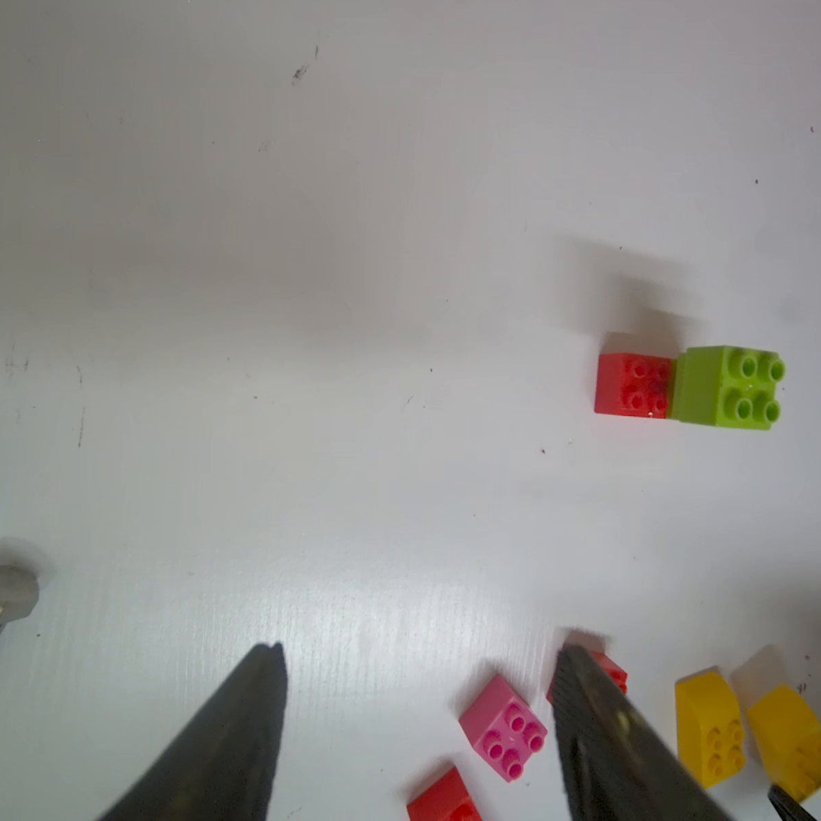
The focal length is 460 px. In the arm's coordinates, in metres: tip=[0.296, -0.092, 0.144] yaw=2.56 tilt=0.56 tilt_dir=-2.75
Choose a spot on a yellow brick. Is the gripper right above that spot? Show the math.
Yellow brick: pixel (711, 733)
Spot straight below the gripper: (327, 518)
Error right in the image ≈ 0.225 m
Error up in the image ≈ -0.135 m
Image right, in the arm's axes = (cos(yaw), sin(yaw)) = (cos(2.56), sin(2.56)) = (-0.836, 0.549)
Image up, in the arm's axes = (-sin(yaw), cos(yaw)) = (-0.549, -0.836)
Move = error right × image right + error up × image up = 0.225 × (-0.836, 0.549) + (-0.135) × (-0.549, -0.836) = (-0.114, 0.236) m
New position = tip + move = (0.296, -0.092) + (-0.114, 0.236) = (0.182, 0.144) m
Distance to move = √((-0.114)² + 0.236²) = 0.262 m
Lined up (within 0.02 m)? 0.262 ≥ 0.02, so no
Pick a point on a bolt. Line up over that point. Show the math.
Bolt: pixel (0, 591)
Spot straight below the gripper: (327, 518)
Error right in the image ≈ -0.122 m
Error up in the image ≈ -0.013 m
Image right, in the arm's axes = (cos(yaw), sin(yaw)) = (cos(2.56), sin(2.56)) = (-0.836, 0.549)
Image up, in the arm's axes = (-sin(yaw), cos(yaw)) = (-0.549, -0.836)
Move = error right × image right + error up × image up = -0.122 × (-0.836, 0.549) + (-0.013) × (-0.549, -0.836) = (0.109, -0.056) m
New position = tip + move = (0.296, -0.092) + (0.109, -0.056) = (0.405, -0.148) m
Distance to move = √(0.109² + (-0.056)²) = 0.123 m
Lined up before moving (within 0.02 m)? 0.123 ≥ 0.02, so no
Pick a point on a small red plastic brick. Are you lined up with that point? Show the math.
Small red plastic brick: pixel (634, 378)
Spot straight below the gripper: (327, 518)
Error right in the image ≈ 0.158 m
Error up in the image ≈ 0.064 m
Image right, in the arm's axes = (cos(yaw), sin(yaw)) = (cos(2.56), sin(2.56)) = (-0.836, 0.549)
Image up, in the arm's axes = (-sin(yaw), cos(yaw)) = (-0.549, -0.836)
Move = error right × image right + error up × image up = 0.158 × (-0.836, 0.549) + 0.064 × (-0.549, -0.836) = (-0.167, 0.033) m
New position = tip + move = (0.296, -0.092) + (-0.167, 0.033) = (0.129, -0.059) m
Distance to move = √((-0.167)² + 0.033²) = 0.170 m
Lined up (within 0.02 m)? 0.170 ≥ 0.02, so no
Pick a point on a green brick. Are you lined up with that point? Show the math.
Green brick: pixel (725, 380)
Spot straight below the gripper: (327, 518)
Error right in the image ≈ 0.183 m
Error up in the image ≈ 0.062 m
Image right, in the arm's axes = (cos(yaw), sin(yaw)) = (cos(2.56), sin(2.56)) = (-0.836, 0.549)
Image up, in the arm's axes = (-sin(yaw), cos(yaw)) = (-0.549, -0.836)
Move = error right × image right + error up × image up = 0.183 × (-0.836, 0.549) + 0.062 × (-0.549, -0.836) = (-0.187, 0.049) m
New position = tip + move = (0.296, -0.092) + (-0.187, 0.049) = (0.109, -0.043) m
Distance to move = √((-0.187)² + 0.049²) = 0.193 m
Lined up (within 0.02 m)? 0.193 ≥ 0.02, so no
